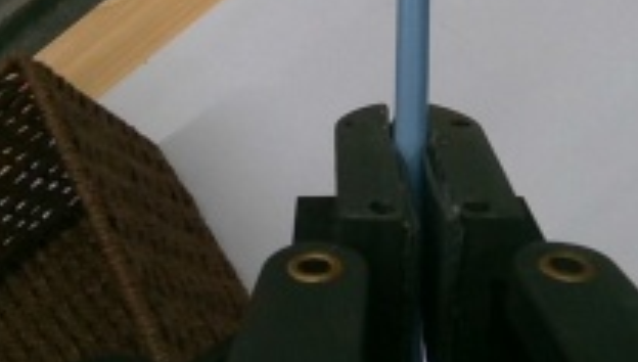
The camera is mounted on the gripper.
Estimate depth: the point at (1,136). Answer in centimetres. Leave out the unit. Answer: 34.4
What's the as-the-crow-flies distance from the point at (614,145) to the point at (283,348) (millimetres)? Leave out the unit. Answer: 301
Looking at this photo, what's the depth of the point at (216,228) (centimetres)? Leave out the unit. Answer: 38.3
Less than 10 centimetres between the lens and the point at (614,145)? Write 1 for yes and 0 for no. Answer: 0
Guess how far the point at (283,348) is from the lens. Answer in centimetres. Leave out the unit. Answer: 6.3
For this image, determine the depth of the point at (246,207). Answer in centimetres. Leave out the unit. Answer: 38.1
